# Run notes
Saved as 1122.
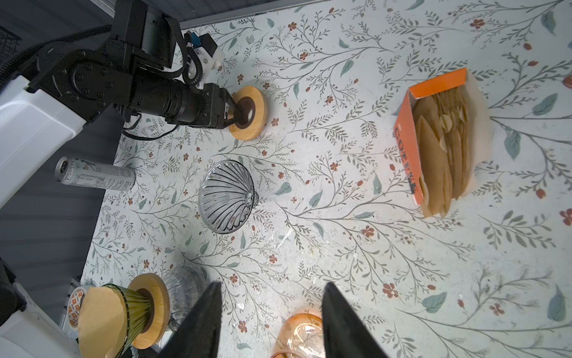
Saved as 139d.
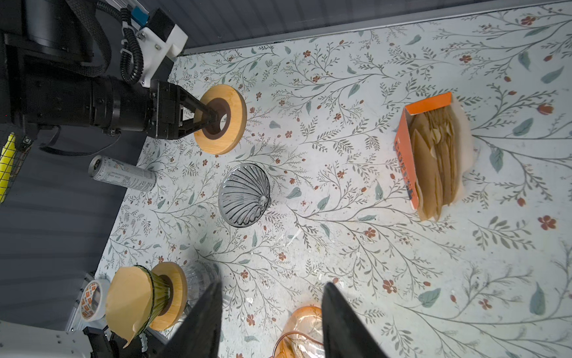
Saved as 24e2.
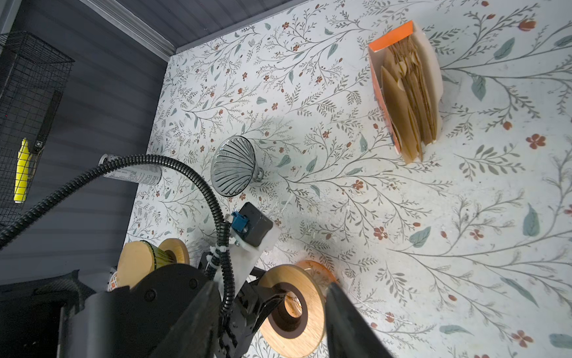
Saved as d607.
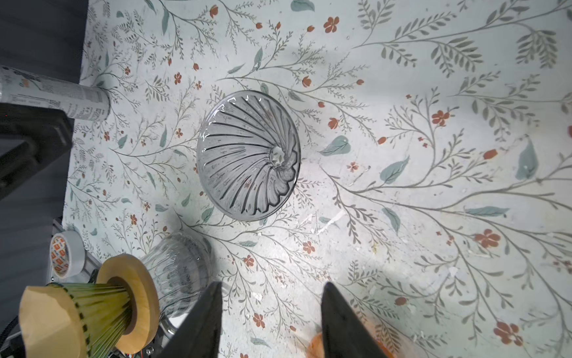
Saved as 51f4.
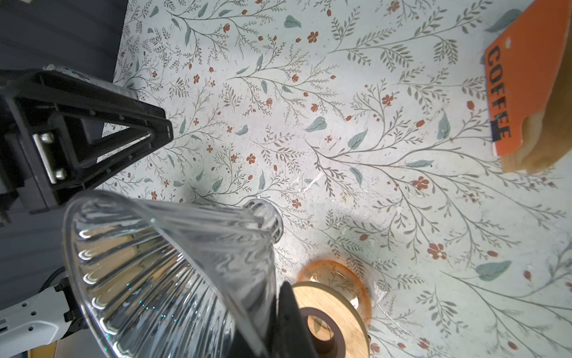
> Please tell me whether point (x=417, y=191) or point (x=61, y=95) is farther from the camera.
Point (x=417, y=191), by depth.
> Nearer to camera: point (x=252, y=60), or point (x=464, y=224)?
Point (x=464, y=224).
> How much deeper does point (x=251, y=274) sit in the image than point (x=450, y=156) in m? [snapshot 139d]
Around 0.146 meters deeper.
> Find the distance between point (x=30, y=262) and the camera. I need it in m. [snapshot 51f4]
It's 0.532 meters away.
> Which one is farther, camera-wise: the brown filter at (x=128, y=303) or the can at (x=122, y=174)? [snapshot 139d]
The can is further away.
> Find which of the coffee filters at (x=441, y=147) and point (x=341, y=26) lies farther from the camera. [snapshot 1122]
Farther: point (x=341, y=26)
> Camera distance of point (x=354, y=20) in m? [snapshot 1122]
Somewhere near 0.396 meters.
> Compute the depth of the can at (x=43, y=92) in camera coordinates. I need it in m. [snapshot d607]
Depth: 0.306 meters.
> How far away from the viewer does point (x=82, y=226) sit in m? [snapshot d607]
Roughly 0.457 meters.
